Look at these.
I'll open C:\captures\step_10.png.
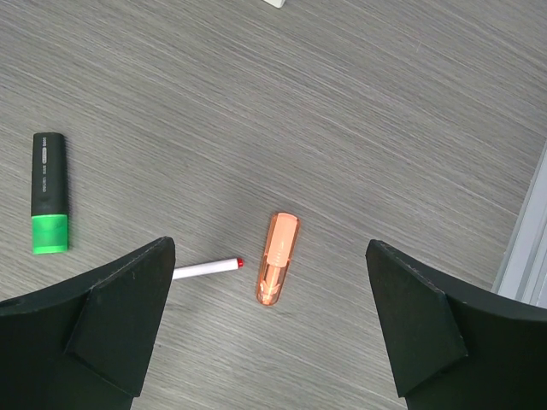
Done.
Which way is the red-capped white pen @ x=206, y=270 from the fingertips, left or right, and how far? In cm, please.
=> 5.9 centimetres to the left, roughly.
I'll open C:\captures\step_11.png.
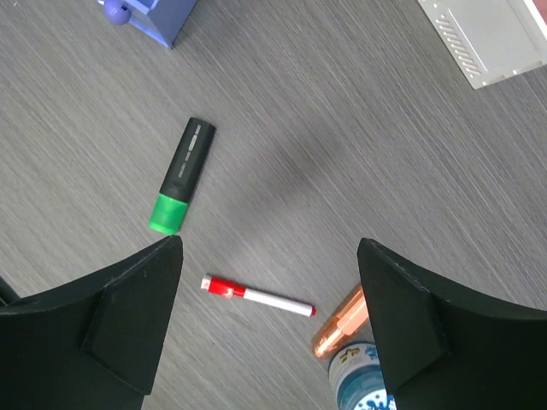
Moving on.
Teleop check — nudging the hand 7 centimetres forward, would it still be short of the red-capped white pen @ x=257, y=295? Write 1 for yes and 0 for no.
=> 0
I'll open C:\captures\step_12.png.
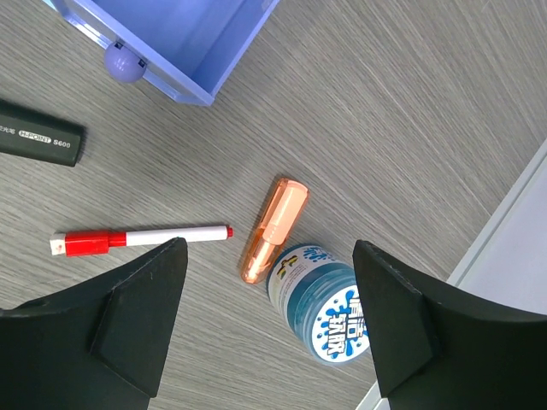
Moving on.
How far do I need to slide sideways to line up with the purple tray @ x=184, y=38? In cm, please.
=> Best guess: 5.3 centimetres to the left.
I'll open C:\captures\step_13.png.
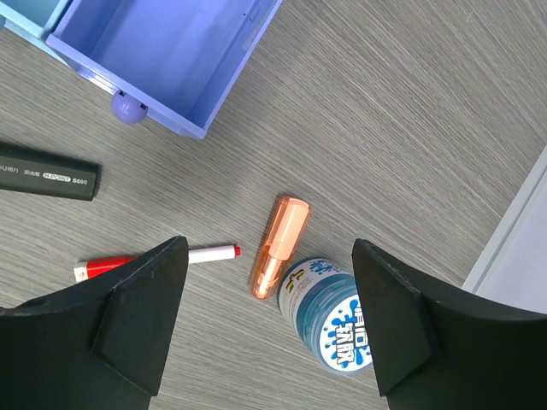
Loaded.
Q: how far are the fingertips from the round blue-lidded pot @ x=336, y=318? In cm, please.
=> 10.3 centimetres from the fingertips.
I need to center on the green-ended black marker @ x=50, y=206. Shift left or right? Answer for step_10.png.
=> left
